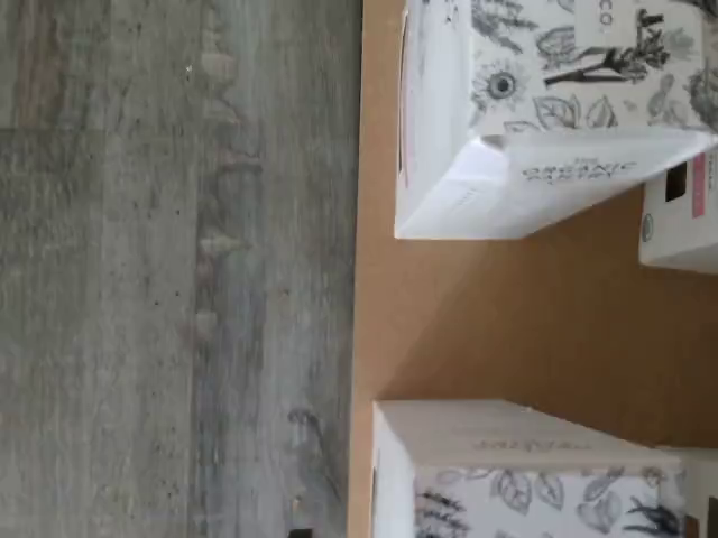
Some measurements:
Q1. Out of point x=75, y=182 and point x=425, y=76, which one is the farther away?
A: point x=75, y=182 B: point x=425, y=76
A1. A

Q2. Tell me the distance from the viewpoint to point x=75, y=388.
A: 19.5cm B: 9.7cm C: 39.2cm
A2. C

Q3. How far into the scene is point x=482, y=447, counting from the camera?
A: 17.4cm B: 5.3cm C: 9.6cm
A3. A

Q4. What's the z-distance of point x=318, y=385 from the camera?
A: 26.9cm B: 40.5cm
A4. B

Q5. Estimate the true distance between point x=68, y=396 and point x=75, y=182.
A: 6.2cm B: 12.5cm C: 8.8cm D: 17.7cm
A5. B

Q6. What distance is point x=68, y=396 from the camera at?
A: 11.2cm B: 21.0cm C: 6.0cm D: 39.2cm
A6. D

